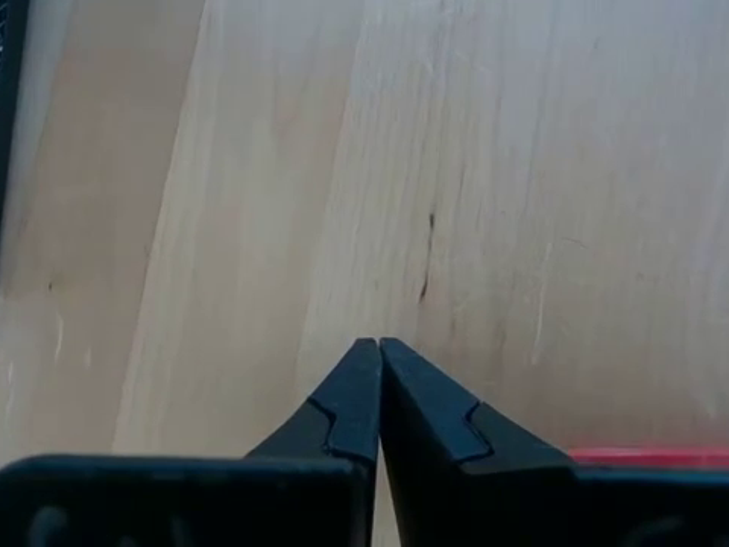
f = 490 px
How much distance separates the camera from the spot at pixel (369,205)?
[a] 0.264 metres [b] 0.575 metres [c] 0.056 metres [d] 0.121 metres
Answer:
d
What distance separates the spot at pixel (681,193) from the camera?
[a] 0.109 metres [b] 0.211 metres
Answer:
a
Say the depth of the spot at pixel (199,439).
[a] 0.121 metres [b] 0.197 metres
Answer:
a
Tell me how far into the scene the spot at pixel (271,131) sits, measured from the camera.
[a] 0.085 metres [b] 0.129 metres
Answer:
b
